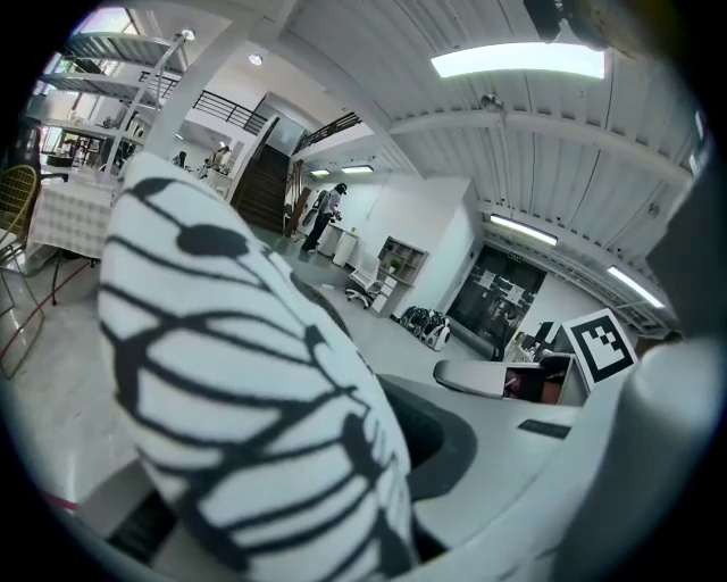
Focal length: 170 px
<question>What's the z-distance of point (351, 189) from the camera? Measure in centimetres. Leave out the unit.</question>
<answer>436.1</answer>
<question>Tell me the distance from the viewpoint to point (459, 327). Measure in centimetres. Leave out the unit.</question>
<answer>422.7</answer>
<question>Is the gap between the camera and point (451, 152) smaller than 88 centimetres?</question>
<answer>no</answer>
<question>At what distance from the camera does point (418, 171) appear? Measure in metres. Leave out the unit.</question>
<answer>2.731</answer>
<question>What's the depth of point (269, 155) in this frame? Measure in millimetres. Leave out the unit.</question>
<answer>4781</answer>
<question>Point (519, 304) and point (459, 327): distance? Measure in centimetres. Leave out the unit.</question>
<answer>171.4</answer>
